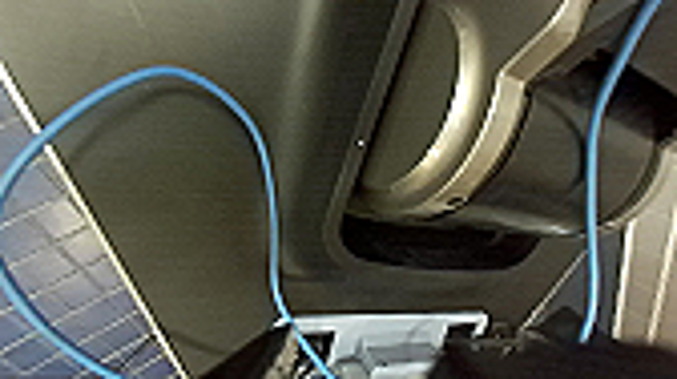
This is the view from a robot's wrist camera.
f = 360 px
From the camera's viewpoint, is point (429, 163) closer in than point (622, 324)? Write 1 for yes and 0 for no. 1
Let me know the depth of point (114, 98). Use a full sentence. From the lens, point (114, 98) is about 16.3 centimetres away.
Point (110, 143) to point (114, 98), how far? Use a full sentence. From point (110, 143) to point (114, 98) it is 2.0 centimetres.
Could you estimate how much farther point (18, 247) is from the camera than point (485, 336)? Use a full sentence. Measured from the camera, point (18, 247) sits behind point (485, 336) by 10.5 centimetres.
